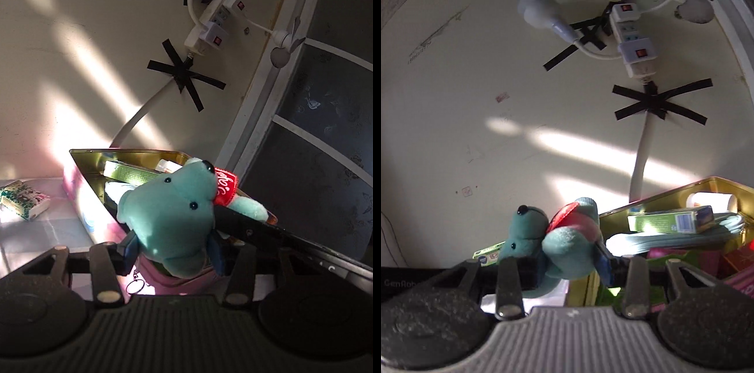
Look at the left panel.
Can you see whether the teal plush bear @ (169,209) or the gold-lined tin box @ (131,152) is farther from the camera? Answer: the gold-lined tin box
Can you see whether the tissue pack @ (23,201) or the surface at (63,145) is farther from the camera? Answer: the surface at (63,145)
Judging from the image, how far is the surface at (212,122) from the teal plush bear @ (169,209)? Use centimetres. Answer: approximately 49 cm
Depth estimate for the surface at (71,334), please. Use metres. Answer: approximately 0.04 m
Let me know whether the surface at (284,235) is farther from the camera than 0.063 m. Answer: yes
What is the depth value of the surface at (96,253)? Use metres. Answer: approximately 0.09 m
